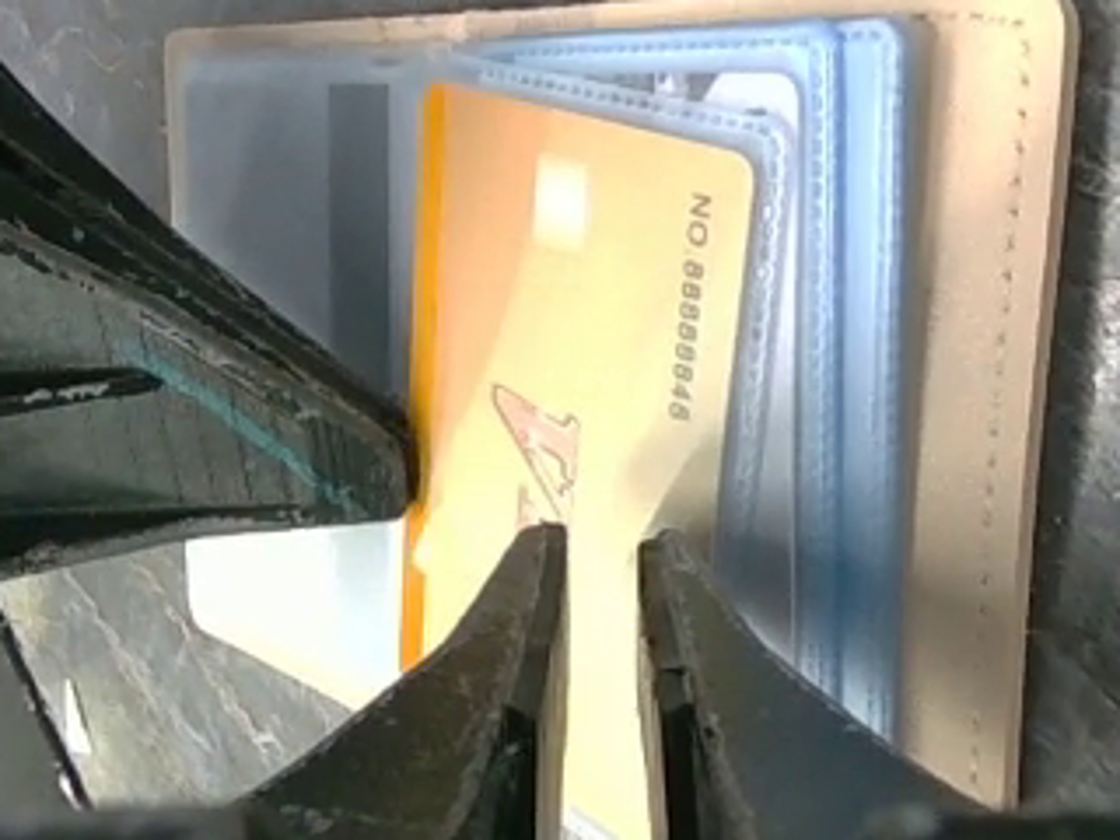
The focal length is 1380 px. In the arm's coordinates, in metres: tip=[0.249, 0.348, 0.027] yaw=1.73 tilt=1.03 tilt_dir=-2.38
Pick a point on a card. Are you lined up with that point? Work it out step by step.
Card: at (582, 243)
Where the gripper would land, going straight down: (709, 532)
Gap right in the image: about -0.010 m
Gap up in the image: about 0.034 m
Image right, in the arm's axes = (cos(yaw), sin(yaw)) = (cos(1.73), sin(1.73)) = (-0.159, 0.987)
Image up, in the arm's axes = (-sin(yaw), cos(yaw)) = (-0.987, -0.159)
Move = gap right * image right + gap up * image up = -0.010 * (-0.159, 0.987) + 0.034 * (-0.987, -0.159) = (-0.032, -0.015) m
Target = tip + move = (0.249, 0.348) + (-0.032, -0.015) = (0.217, 0.333) m
Length of the move = sqrt((-0.032)^2 + (-0.015)^2) = 0.035 m
Lined up (within 0.02 m)? 0.035 >= 0.02, so no
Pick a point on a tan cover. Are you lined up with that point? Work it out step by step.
Tan cover: at (1002, 40)
Where the gripper would land, going straight down: (709, 532)
Gap right in the image: about 0.041 m
Gap up in the image: about 0.052 m
Image right, in the arm's axes = (cos(yaw), sin(yaw)) = (cos(1.73), sin(1.73)) = (-0.159, 0.987)
Image up, in the arm's axes = (-sin(yaw), cos(yaw)) = (-0.987, -0.159)
Move = gap right * image right + gap up * image up = 0.041 * (-0.159, 0.987) + 0.052 * (-0.987, -0.159) = (-0.058, 0.032) m
Target = tip + move = (0.249, 0.348) + (-0.058, 0.032) = (0.191, 0.380) m
Length of the move = sqrt((-0.058)^2 + 0.032^2) = 0.066 m
Lined up (within 0.02 m)? 0.066 >= 0.02, so no
